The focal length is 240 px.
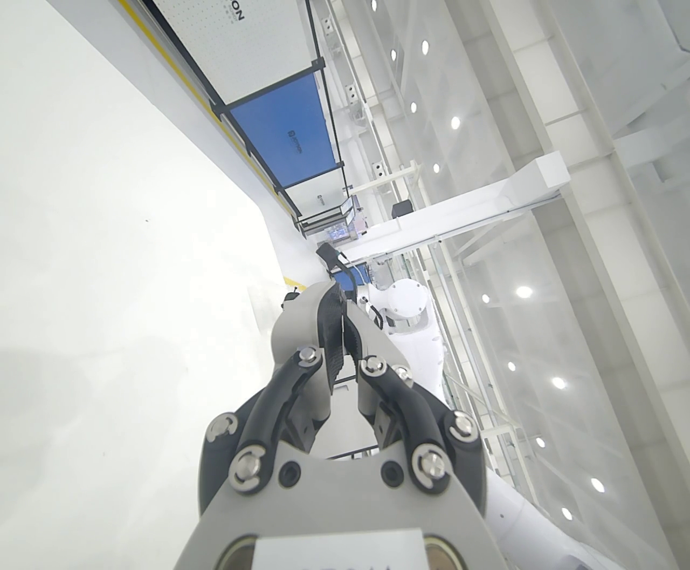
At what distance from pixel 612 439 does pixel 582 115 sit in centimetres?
343.0

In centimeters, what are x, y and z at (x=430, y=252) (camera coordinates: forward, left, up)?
(482.1, -189.3, 73.3)

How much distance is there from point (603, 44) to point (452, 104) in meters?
1.71

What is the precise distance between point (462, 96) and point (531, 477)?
236.41 inches

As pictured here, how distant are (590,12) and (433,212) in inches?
76.97

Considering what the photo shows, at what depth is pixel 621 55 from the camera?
6.336ft

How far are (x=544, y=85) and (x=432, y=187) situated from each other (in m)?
2.04

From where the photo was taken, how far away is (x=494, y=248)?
3.71 meters

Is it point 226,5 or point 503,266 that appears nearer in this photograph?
point 226,5

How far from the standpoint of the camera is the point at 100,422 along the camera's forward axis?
17.7cm

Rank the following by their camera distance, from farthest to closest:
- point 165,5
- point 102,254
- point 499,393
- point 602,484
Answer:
1. point 499,393
2. point 602,484
3. point 165,5
4. point 102,254

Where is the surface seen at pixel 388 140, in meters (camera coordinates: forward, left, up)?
(4.745, -1.018, 2.956)

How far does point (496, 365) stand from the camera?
431.0 centimetres

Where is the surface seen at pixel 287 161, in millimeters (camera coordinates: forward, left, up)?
(2636, 545, 1412)

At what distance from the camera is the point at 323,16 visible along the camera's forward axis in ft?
12.98

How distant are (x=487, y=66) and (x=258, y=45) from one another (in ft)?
9.77

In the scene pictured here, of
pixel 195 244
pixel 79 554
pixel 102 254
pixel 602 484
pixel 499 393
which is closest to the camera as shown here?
pixel 79 554

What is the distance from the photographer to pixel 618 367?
2.45 metres

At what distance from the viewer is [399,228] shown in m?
2.96

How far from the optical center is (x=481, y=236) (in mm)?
3792

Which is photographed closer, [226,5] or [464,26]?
[226,5]

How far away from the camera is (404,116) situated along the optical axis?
449.3 centimetres
